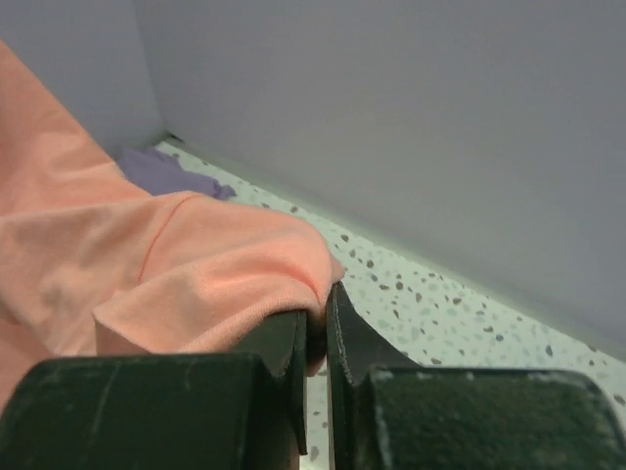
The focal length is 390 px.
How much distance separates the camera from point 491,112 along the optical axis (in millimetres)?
537

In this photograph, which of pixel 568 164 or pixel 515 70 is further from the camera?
pixel 568 164

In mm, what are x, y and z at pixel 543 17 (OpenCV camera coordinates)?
(255, -256, 435)

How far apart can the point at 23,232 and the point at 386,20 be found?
19.54 inches

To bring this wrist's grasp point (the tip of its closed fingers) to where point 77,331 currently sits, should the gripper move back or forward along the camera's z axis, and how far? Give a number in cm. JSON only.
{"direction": "forward", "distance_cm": 6.4}

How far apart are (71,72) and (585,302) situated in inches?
40.05

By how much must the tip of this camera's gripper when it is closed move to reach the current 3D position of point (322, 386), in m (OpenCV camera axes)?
(0.004, 0.213, 0.462)

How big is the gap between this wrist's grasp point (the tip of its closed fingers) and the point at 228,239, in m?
0.05

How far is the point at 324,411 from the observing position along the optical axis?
58.6cm

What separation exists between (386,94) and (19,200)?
0.50 metres

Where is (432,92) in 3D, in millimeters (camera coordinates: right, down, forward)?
(164, -217, 560)

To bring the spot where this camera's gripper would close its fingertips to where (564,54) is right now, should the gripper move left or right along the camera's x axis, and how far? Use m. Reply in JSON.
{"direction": "right", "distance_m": 0.290}

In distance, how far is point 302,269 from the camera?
12.2 cm

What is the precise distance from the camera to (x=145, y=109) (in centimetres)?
88.7

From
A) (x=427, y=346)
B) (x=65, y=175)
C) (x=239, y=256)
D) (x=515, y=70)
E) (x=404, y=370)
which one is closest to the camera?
(x=404, y=370)

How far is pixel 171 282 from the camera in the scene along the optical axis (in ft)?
0.42

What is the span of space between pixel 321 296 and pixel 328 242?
667 millimetres

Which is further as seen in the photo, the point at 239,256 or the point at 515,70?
the point at 515,70

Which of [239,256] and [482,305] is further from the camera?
[482,305]

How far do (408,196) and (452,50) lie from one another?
27.0 cm

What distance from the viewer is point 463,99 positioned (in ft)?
1.79

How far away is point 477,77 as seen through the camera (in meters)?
0.52

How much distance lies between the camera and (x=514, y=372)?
0.03 meters

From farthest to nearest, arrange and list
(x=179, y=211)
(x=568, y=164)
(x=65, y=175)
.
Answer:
1. (x=568, y=164)
2. (x=65, y=175)
3. (x=179, y=211)

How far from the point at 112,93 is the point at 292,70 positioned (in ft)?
1.34

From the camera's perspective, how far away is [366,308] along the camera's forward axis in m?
0.70

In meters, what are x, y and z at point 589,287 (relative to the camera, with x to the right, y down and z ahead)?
(0.460, 0.079, 0.652)
